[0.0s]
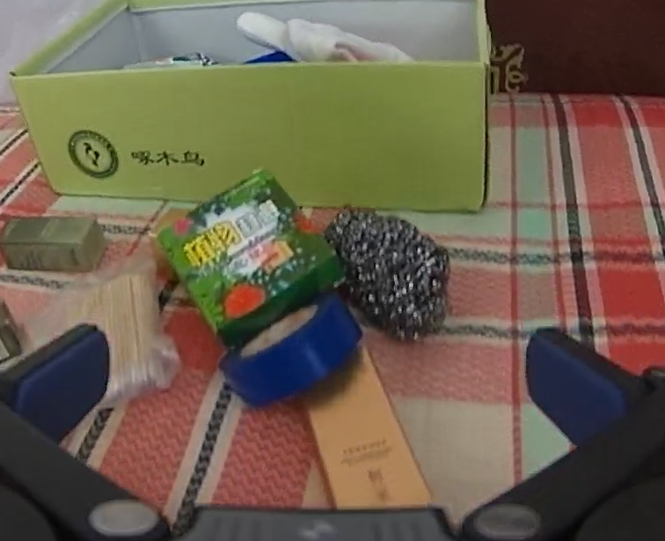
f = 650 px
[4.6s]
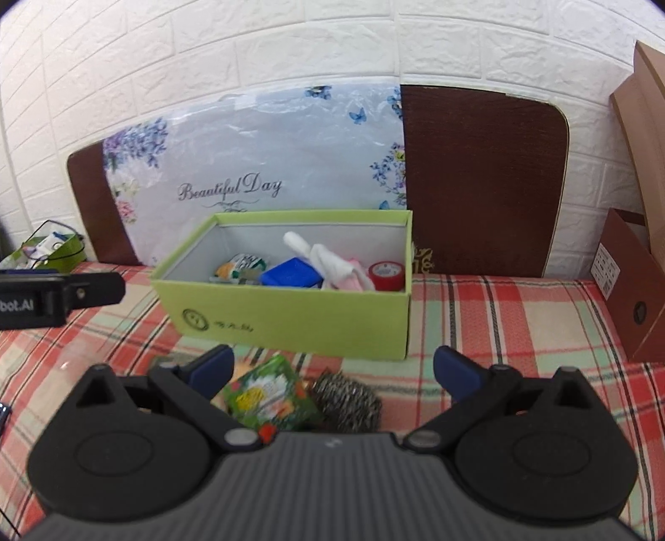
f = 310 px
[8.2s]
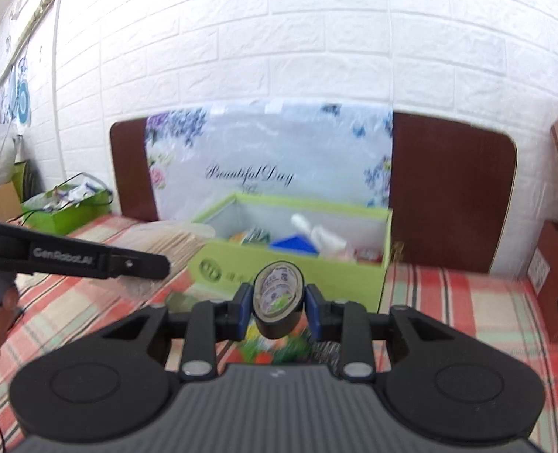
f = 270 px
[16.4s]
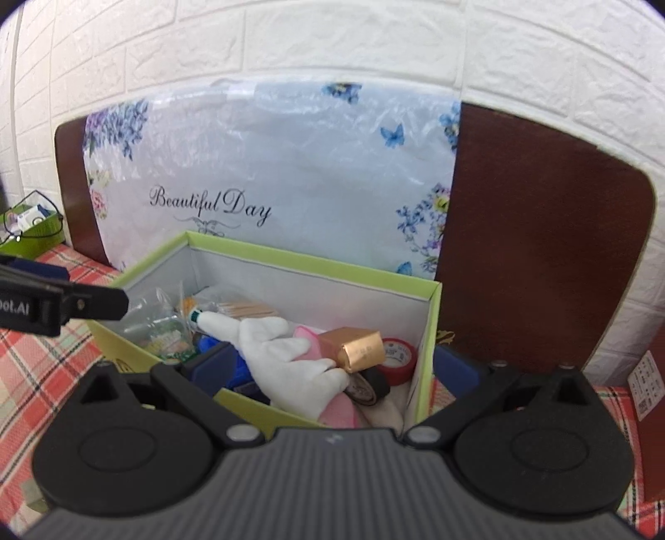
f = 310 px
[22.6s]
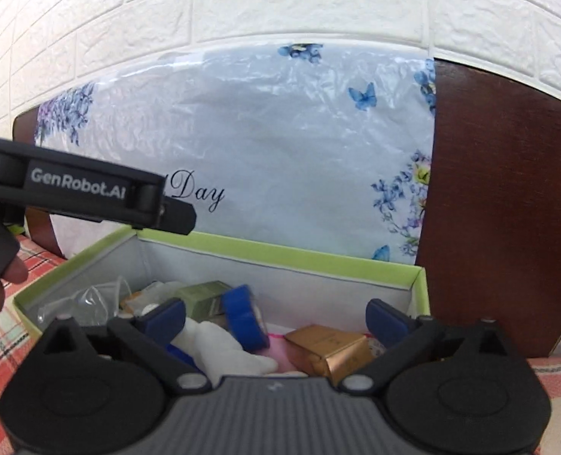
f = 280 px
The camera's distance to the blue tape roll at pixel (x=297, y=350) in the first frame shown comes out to 10 inches.
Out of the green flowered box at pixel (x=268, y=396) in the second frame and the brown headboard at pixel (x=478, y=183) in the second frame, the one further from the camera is the brown headboard.
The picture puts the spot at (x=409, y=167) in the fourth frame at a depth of 9 inches.
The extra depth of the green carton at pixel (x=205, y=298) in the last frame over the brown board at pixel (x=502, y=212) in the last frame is 2 inches.
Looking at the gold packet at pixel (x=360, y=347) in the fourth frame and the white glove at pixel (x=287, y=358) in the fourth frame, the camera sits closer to the white glove.
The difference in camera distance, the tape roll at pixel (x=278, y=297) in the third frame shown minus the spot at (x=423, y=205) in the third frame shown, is -10 inches.
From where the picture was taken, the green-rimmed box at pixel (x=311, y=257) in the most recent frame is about 8 inches away.
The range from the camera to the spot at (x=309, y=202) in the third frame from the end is 18 inches.
